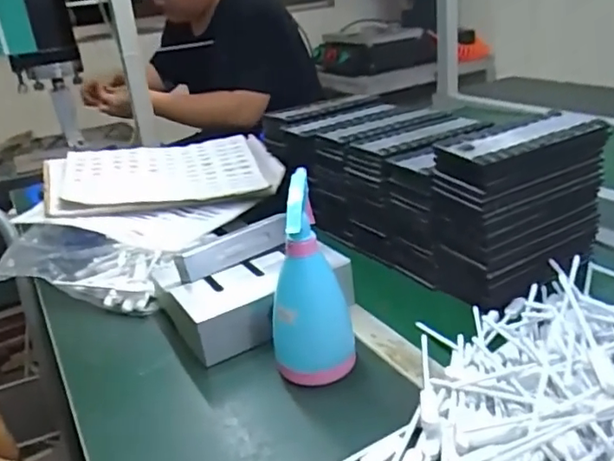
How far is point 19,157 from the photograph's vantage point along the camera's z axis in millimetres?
1453

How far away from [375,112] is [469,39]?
182.4 centimetres

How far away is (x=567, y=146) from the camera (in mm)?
651

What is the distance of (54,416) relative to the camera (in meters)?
1.010

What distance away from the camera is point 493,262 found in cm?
64.3

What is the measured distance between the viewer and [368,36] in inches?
88.24

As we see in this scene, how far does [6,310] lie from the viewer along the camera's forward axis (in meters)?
1.383

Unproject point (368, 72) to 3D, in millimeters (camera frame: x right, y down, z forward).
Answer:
(230, -592, 2168)

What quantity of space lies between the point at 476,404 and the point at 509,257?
0.213 metres

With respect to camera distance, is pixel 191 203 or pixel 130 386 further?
pixel 191 203

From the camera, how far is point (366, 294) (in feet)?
2.689

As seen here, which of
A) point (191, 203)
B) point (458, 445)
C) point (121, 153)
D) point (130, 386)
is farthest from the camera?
point (121, 153)

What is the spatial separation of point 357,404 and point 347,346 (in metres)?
0.062

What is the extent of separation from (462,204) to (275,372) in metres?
0.274

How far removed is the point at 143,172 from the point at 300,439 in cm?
60.7

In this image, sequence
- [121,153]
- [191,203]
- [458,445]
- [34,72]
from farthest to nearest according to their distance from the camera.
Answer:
[34,72]
[121,153]
[191,203]
[458,445]

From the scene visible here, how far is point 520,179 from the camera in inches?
24.66

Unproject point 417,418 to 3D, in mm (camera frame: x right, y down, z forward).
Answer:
(96, 164, 503)

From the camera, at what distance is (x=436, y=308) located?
0.716m

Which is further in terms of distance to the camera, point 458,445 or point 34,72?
point 34,72

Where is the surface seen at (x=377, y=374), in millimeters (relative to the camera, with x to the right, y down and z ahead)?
(71, 146, 584)

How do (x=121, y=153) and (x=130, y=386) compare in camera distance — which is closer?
(x=130, y=386)

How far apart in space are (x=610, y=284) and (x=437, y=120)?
1.043 ft
